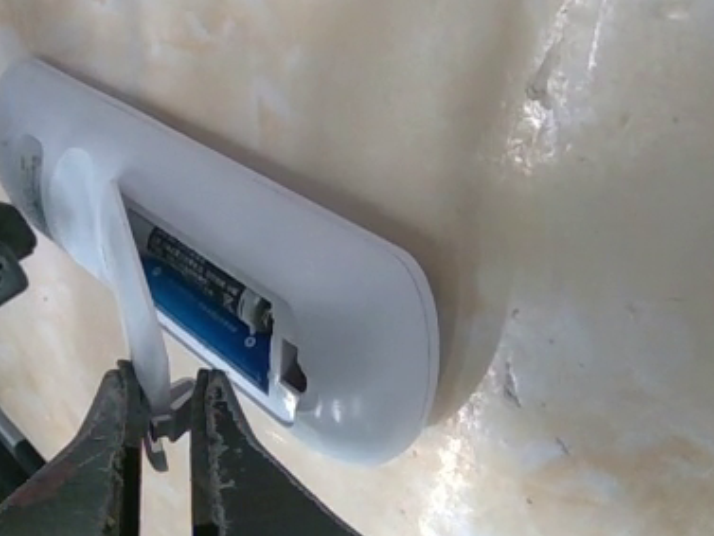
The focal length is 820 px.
distance camera to the spot at column 171, row 353 (mm): 212
the spot at column 654, row 338 distance from the spot at column 506, row 95 (mm): 39
line length the spot at column 400, row 432 to the spot at column 171, row 353 (mm): 88
closer: the spot at column 654, row 338 or the spot at column 400, row 432: spot at column 654, row 338
range delta the spot at column 220, row 271 minus the spot at column 506, row 95 (mm): 32
d(the spot at column 536, row 171, the spot at column 220, row 271) (mm): 61
the spot at column 536, row 171 range from camera (mm): 123
